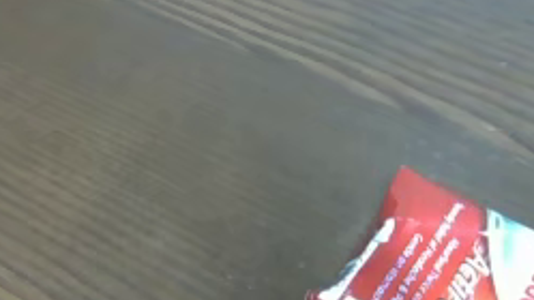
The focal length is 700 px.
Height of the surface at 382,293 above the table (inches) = 1.4
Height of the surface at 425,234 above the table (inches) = 1.5
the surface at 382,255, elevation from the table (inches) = 1.5
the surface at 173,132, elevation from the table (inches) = 0.0
